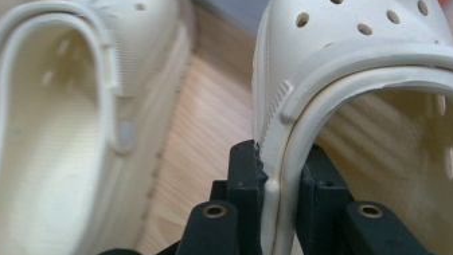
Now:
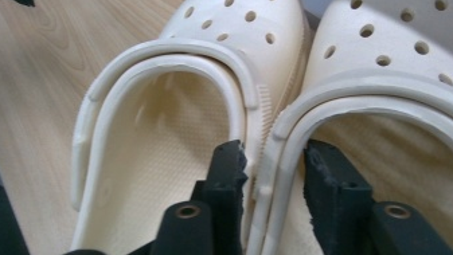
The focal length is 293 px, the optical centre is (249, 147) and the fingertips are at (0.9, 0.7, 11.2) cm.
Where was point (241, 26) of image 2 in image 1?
out of view
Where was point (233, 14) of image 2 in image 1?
out of view
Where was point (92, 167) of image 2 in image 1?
[1, 107]
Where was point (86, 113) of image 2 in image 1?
out of view
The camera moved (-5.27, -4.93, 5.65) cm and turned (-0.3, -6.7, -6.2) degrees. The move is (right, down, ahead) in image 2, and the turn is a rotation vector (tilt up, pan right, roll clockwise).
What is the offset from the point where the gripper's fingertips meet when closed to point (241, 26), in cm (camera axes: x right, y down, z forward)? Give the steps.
Match in image 1: out of view, so can't triangulate
Depth by eye ~ 16.2 cm
Right of the camera = (x - centre x) * depth / focal length = (241 - 249) * 16.2 / 293 = -0.4 cm
Down from the camera = (y - centre y) * depth / focal length = (26 - 147) * 16.2 / 293 = -6.7 cm
From the fingertips = (right, down, depth) - fingertips = (-0.4, -6.7, 16.2) - (0.9, 0.7, 11.2) = (-1.3, -7.4, 5.0) cm
Is that point where the fingertips would close? no
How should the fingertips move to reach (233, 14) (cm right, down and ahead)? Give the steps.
Match in image 1: out of view, so can't triangulate
Depth by eye ~ 16.9 cm
Right of the camera = (x - centre x) * depth / focal length = (233 - 249) * 16.9 / 293 = -0.9 cm
Down from the camera = (y - centre y) * depth / focal length = (14 - 147) * 16.9 / 293 = -7.7 cm
From the fingertips = (right, down, depth) - fingertips = (-0.9, -7.7, 16.9) - (0.9, 0.7, 11.2) = (-1.8, -8.4, 5.7) cm
Is that point where the fingertips would close? no
